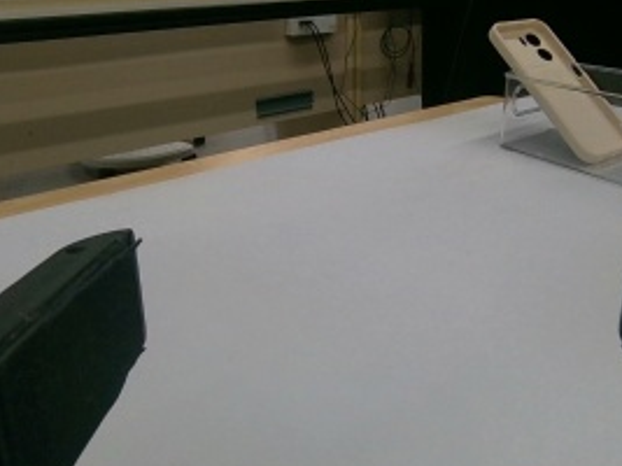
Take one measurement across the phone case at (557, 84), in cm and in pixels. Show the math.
Actual span ≈ 17.1 cm
Endpoints: (508, 22), (613, 156)
Apparent span = sqrt((613 - 508)^2 + (156 - 22)^2) = 170 px
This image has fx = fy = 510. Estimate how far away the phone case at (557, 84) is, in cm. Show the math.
Distance = focal length * actual span / apparent span = 510 * 17.1 / 170 = 51.3 cm
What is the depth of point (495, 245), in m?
0.334
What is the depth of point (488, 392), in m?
0.220
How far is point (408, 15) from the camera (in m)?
1.778
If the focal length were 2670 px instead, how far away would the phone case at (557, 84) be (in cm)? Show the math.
Distance = focal length * actual span / apparent span = 2670 * 17.1 / 170 = 268.6 cm
